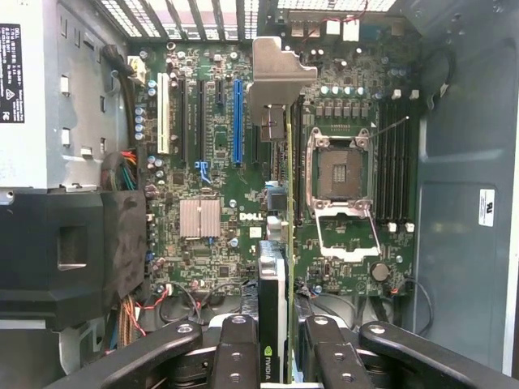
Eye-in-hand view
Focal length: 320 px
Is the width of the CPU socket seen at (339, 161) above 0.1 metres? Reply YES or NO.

NO

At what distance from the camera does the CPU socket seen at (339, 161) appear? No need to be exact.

36 centimetres

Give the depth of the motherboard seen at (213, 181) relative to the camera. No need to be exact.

36 centimetres

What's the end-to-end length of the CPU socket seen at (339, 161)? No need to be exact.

14 centimetres

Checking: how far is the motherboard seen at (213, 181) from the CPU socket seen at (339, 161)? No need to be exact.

14 centimetres

